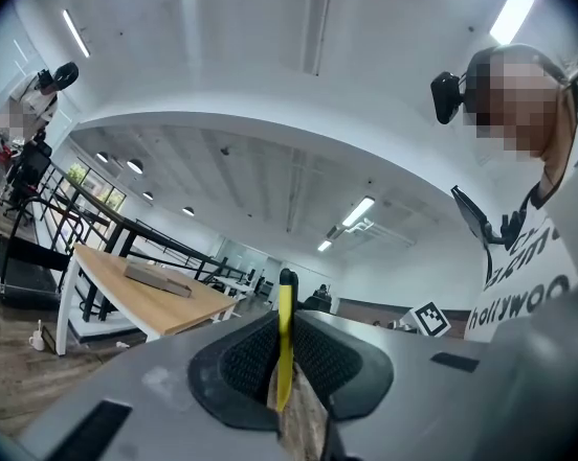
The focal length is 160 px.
> What's farther from the viewpoint: the thin yellow utility knife at (284, 332) or the grey box at (158, 278)?
The grey box
> At what distance from the camera does the point at (313, 185) appear? A rough figure will do.
Around 3.6 m
> distance camera the point at (169, 135)
A rough figure will do.
Around 3.4 m
> Find the distance between the point at (227, 128) and the camera. A rough figure will do.
Around 1.3 m
> What distance separates the point at (325, 199) from the camera? A rough figure will do.
Around 3.9 m
> How far back from the lens is the point at (270, 199)? A rough figure will do.
Around 4.9 m
> Could you check if the point at (403, 200) is closer to the camera than 1 m? Answer yes or no.
No
